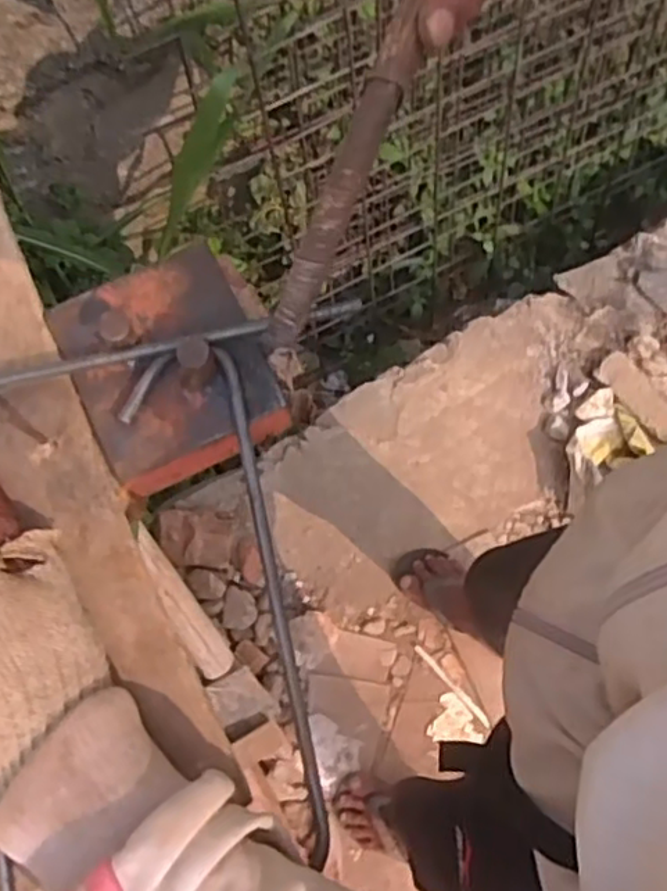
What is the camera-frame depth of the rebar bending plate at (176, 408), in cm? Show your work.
Edges: (125, 276), (213, 466)
True size across the view ≈ 10.0 cm
Apparent size = √((213 - 125)² + (466 - 276)²) = 209 px
Focal length ≈ 780 px
Depth = focal length × true size / apparent size = 780 × 10.0 / 209 = 37.3 cm
